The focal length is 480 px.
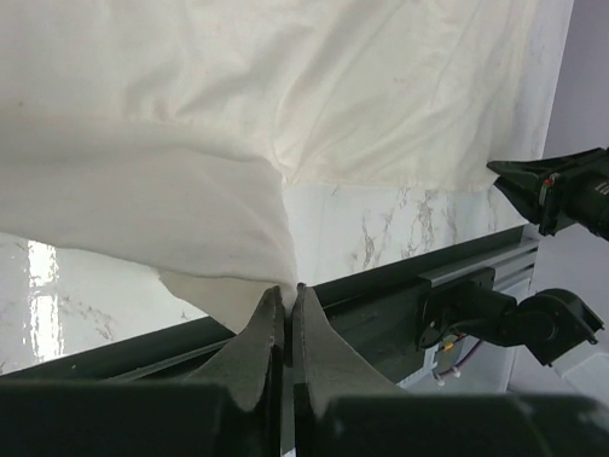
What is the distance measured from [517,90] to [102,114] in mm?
539

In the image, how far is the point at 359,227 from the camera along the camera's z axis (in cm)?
41.8

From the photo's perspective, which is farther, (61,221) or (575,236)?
(575,236)

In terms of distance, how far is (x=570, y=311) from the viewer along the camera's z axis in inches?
19.58

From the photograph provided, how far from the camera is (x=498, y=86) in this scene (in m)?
0.558

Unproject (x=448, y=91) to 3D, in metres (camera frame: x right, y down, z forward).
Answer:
(0.144, -0.137, 0.475)

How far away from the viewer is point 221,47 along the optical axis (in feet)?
0.897

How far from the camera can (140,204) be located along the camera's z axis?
242mm

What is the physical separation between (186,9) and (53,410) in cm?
25.8

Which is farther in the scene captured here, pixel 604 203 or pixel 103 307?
pixel 604 203

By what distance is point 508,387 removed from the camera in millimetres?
893

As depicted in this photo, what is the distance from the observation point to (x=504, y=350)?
2.717 feet

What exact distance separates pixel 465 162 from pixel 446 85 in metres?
0.109

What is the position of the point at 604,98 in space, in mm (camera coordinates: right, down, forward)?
(457, -198, 728)

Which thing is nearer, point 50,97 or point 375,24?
point 50,97

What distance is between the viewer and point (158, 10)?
24.1 cm

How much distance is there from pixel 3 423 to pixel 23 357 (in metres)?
0.237

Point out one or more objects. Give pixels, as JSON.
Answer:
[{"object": "cloth", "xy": [167, 221]}]
